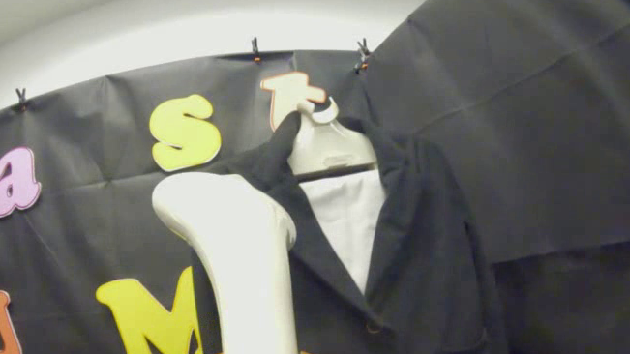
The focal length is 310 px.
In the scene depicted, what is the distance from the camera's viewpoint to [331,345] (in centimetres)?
31.7

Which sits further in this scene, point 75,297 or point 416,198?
point 75,297

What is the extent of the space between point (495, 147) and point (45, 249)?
1.11 meters

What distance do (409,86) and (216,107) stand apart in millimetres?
537

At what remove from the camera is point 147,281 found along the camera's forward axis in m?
0.63

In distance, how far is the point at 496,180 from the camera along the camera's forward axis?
0.59 meters

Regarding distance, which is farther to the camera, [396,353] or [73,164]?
[73,164]

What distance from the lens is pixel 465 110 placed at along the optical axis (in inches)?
25.65

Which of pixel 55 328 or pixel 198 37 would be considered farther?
pixel 198 37

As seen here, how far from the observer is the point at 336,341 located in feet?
1.05

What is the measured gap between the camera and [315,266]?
0.34 metres

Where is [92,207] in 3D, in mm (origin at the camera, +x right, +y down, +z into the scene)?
(-554, 64, 637)

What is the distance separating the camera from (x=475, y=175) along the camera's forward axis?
640mm

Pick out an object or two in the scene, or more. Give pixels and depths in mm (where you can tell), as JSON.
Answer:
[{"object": "dark jacket", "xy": [414, 305], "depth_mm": 350}, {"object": "white garment steamer", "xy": [252, 334]}, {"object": "white hanger", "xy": [323, 145]}]

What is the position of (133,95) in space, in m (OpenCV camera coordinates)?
(-0.502, -0.298, 0.761)

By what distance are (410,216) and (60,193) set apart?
81.4 cm

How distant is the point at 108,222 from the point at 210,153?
0.33 m

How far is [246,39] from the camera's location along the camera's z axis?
982 millimetres
